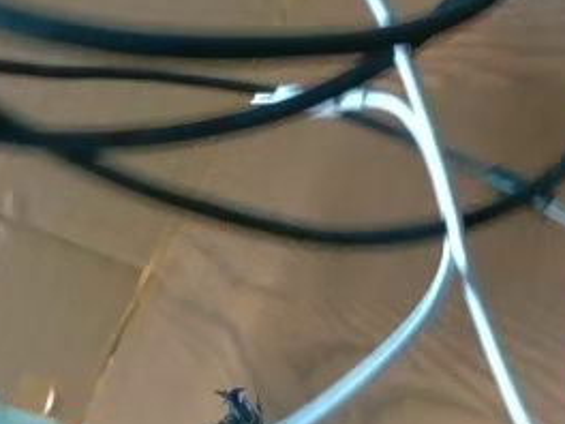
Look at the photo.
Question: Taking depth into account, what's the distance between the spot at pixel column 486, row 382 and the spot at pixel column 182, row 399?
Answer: Close to 39.8 centimetres.

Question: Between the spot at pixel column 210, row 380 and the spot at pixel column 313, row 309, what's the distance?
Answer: That's roughly 16.0 centimetres.

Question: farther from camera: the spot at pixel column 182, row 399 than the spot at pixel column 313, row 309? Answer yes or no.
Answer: Yes

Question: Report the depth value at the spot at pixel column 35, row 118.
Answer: Roughly 88.5 centimetres.

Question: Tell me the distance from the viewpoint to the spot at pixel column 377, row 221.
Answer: 48.2 centimetres or so.

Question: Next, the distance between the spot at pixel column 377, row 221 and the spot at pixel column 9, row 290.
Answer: Straight line: 57.3 centimetres.

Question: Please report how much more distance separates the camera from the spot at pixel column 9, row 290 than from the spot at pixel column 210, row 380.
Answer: Around 27.4 centimetres deeper.

